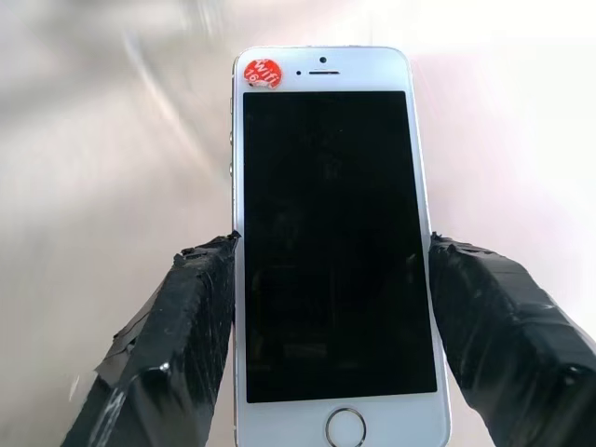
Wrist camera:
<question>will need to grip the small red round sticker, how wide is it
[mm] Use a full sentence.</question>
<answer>The width of the small red round sticker is 12 mm.</answer>
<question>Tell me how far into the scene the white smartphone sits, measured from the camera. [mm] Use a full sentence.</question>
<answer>Along the camera's viewing axis, the white smartphone is 91 mm out.</answer>
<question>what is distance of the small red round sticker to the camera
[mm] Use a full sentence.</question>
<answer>The camera depth at the small red round sticker is 116 mm.</answer>
